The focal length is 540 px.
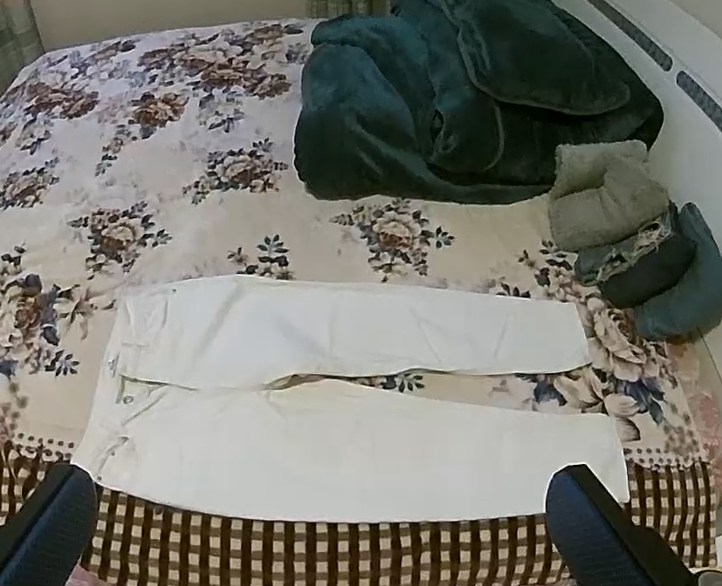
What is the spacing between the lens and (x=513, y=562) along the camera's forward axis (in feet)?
1.657

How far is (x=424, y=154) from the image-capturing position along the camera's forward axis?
2.672 feet

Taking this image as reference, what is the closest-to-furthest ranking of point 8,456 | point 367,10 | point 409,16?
point 8,456 → point 409,16 → point 367,10

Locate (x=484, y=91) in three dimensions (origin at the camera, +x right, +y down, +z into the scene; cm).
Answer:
(19.0, -30.3, 76.5)

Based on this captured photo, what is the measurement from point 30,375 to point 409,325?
491 mm

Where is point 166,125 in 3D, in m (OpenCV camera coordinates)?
(-0.373, -0.329, 0.965)

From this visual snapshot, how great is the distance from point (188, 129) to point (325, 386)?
61.3cm

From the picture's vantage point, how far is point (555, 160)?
0.816 metres

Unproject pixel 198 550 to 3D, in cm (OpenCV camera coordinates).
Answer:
(-15.9, 25.9, 47.9)

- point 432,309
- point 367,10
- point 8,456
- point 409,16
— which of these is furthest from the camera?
point 367,10

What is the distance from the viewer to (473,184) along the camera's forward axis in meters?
0.831

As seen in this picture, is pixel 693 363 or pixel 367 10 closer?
pixel 693 363

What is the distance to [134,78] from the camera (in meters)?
1.111

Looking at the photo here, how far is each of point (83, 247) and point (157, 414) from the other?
1.096ft

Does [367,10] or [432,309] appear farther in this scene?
[367,10]

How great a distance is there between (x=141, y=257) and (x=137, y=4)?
3.777 feet

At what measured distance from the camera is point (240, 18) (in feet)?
4.870

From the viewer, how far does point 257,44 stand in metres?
1.195

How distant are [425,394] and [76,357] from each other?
1.428ft

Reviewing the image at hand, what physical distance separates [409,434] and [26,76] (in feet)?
4.590

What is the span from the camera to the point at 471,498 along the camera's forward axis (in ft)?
1.744

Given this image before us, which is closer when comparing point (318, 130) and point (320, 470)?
point (320, 470)

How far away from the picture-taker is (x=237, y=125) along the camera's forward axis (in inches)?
37.96
